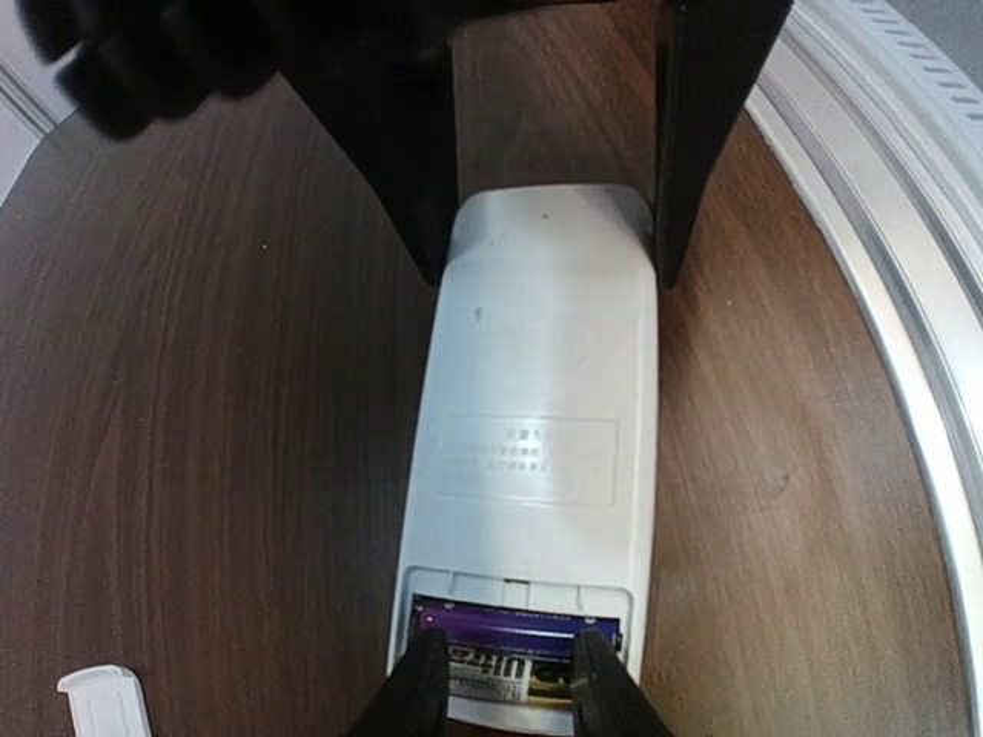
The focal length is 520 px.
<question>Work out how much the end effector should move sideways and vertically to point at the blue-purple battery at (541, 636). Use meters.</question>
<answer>right: 0.006; up: 0.002</answer>
